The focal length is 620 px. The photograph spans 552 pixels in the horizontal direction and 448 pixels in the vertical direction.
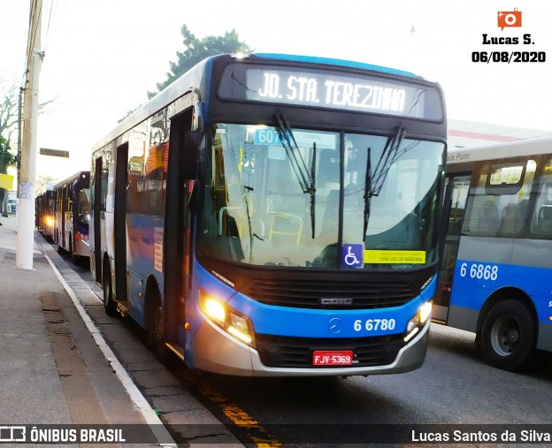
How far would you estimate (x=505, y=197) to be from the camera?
28.9ft

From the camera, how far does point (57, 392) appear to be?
5904mm

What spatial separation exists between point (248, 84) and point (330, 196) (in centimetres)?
127

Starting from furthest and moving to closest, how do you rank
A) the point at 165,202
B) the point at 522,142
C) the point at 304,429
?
1. the point at 522,142
2. the point at 165,202
3. the point at 304,429

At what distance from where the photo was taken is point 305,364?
18.0 ft

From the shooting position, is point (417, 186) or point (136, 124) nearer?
point (417, 186)

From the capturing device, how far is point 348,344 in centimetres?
561

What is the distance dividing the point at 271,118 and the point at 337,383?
328cm

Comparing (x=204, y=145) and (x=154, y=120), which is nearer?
(x=204, y=145)

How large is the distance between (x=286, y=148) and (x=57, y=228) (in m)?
26.8

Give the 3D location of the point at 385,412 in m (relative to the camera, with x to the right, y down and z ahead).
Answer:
(1.08, 1.86, 6.14)

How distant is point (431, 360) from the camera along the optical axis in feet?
29.0

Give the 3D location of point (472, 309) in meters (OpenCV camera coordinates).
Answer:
(2.89, 1.26, 9.15)

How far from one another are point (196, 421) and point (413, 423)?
2.02 m

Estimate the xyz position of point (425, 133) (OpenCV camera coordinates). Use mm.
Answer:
(1474, -887, 6127)

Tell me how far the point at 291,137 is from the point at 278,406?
2.66 metres

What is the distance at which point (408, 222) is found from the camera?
595 centimetres

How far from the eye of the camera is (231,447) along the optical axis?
4.98 meters

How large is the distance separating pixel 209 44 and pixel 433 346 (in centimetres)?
4909

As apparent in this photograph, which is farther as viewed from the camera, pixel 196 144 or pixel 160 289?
pixel 160 289

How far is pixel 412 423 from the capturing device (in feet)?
19.2

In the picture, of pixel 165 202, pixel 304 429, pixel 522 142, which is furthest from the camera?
pixel 522 142

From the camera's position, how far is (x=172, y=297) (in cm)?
679
